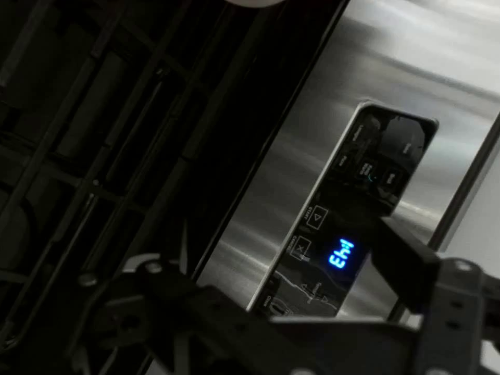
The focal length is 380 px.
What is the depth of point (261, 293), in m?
0.346
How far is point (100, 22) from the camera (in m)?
0.322
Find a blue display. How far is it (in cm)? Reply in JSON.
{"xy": [338, 259], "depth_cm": 32.0}
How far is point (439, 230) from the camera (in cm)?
28.5
